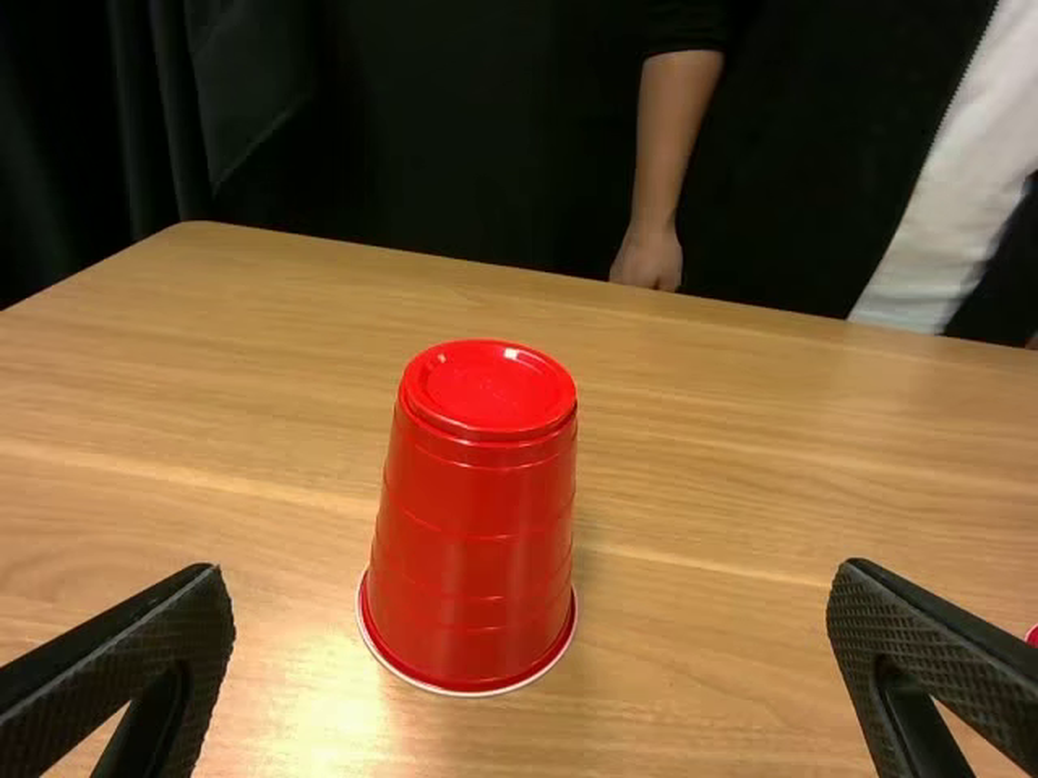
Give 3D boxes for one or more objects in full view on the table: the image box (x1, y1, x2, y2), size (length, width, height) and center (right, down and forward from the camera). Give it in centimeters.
red plastic cup: [357, 340, 577, 695]; [7.1, 6.8, 11.6]; [-1.6, 5.3, 23.8] cm

